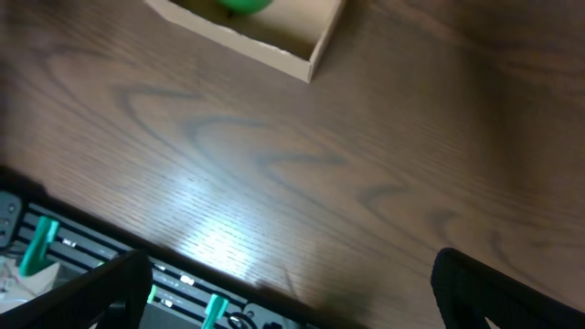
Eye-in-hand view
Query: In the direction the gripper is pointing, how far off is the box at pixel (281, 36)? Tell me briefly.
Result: Roughly 31.5 cm ahead of the tips.
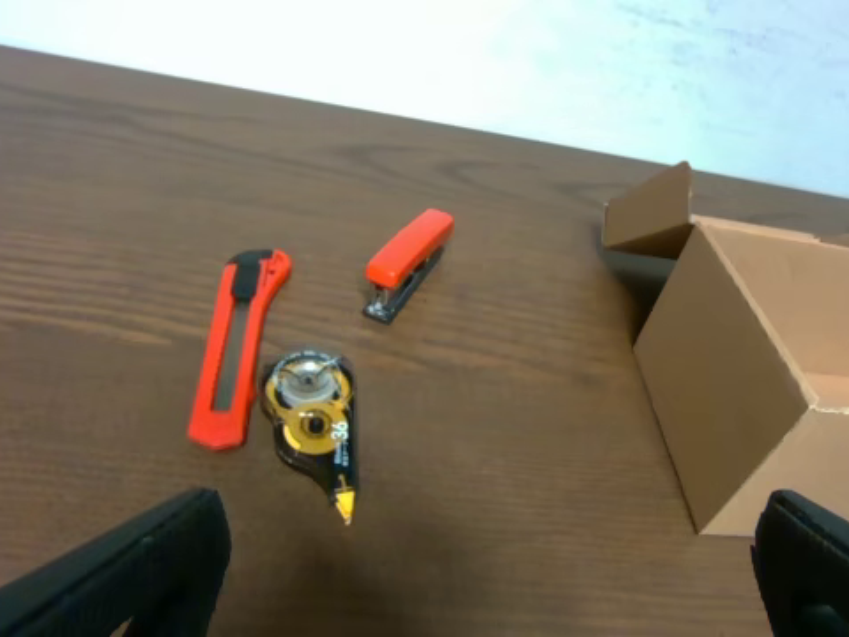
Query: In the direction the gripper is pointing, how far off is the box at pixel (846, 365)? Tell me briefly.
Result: Roughly 27.0 cm ahead of the tips.
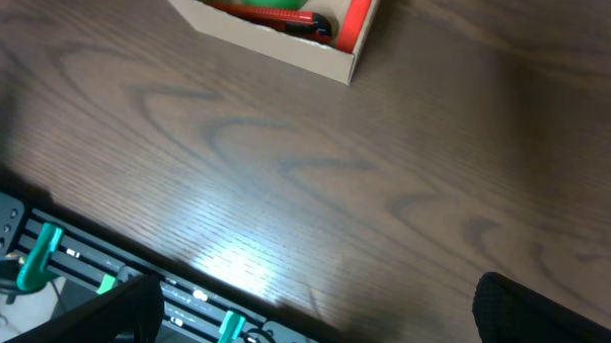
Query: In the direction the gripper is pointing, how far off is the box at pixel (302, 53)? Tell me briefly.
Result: Roughly 26.8 cm ahead of the tips.
